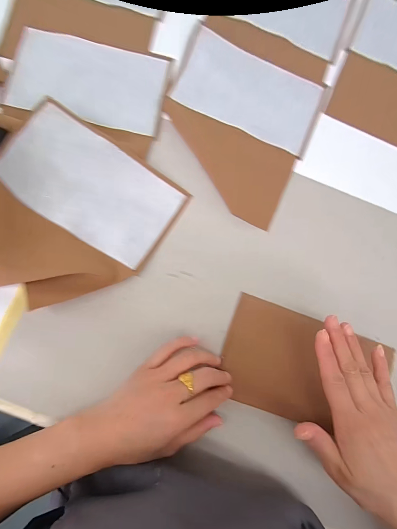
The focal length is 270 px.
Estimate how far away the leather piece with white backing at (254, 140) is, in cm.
34.0
